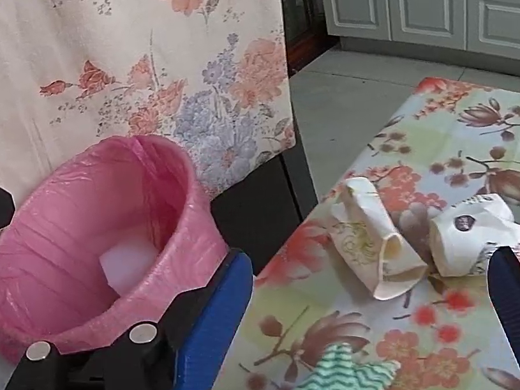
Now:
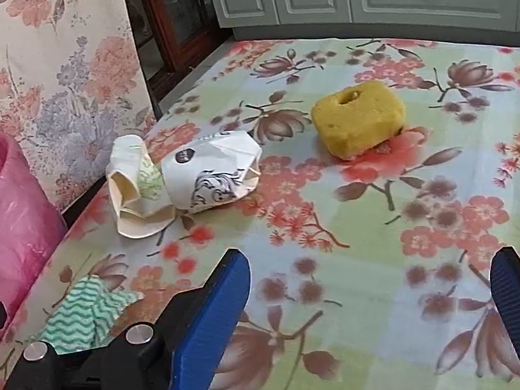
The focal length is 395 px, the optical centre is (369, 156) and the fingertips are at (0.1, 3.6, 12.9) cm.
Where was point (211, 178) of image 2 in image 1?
[494, 250]
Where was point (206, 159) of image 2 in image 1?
[487, 229]
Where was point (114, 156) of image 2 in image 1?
[364, 204]
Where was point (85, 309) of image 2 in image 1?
[346, 385]
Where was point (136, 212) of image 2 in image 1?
[385, 271]
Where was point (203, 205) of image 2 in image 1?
[478, 275]
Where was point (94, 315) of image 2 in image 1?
out of view
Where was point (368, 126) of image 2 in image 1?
out of view
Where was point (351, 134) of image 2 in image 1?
out of view
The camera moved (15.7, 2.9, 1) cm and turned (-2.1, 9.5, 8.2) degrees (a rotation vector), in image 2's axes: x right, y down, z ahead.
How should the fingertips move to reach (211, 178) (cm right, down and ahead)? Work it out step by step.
In image 1: (494, 250)
Lens distortion: too large to triangulate
Estimated depth ≈ 25.1 cm
Right of the camera ≈ -10.7 cm
Down from the camera ≈ 1.5 cm
Offset = (right, down, depth) - fingertips = (-10.7, 1.5, 25.1) - (0.1, 3.6, 12.9) = (-10.8, -2.1, 12.2) cm
Would the fingertips close on that exact spot? no
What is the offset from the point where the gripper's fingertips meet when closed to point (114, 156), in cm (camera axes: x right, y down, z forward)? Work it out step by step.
In image 1: (364, 204)
Lens distortion: too large to triangulate
Estimated depth ≈ 26.2 cm
Right of the camera ≈ -20.0 cm
Down from the camera ≈ 0.0 cm
Offset = (right, down, depth) - fingertips = (-20.0, 0.0, 26.2) - (0.1, 3.6, 12.9) = (-20.1, -3.6, 13.3) cm
Would the fingertips close on that exact spot? no
